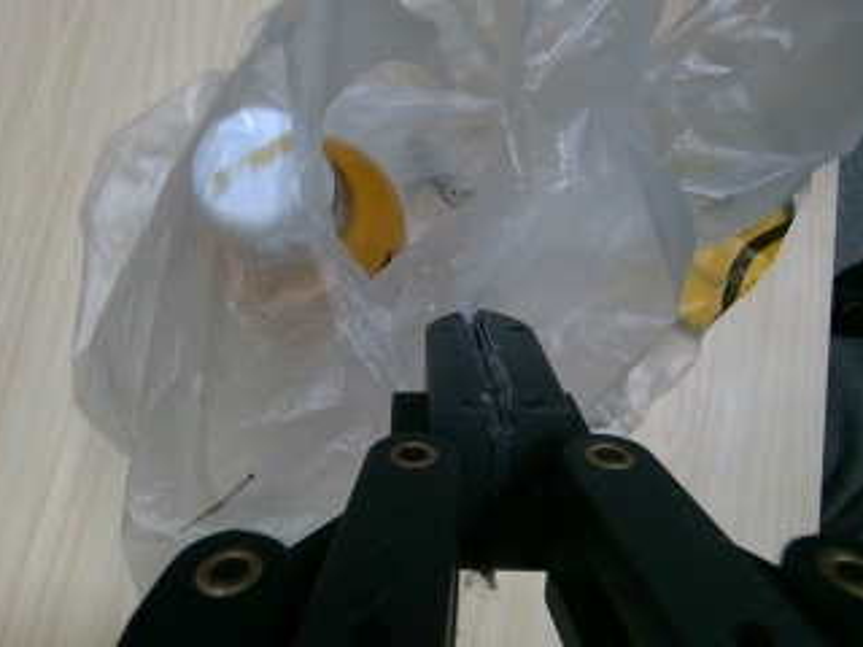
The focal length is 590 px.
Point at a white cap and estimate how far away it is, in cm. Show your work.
Position in the image: (246, 181)
Endpoints: (235, 110), (254, 241)
Span in the image = sqrt((254 - 235)**2 + (241 - 110)**2) = 132 px
Physical span ~ 2.8 cm
Distance from the camera = focal length * physical span / span in the image = 590 * 2.8 / 132 = 12.5 cm
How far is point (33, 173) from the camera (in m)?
0.32
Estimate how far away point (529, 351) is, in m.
0.10
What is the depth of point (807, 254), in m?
0.29
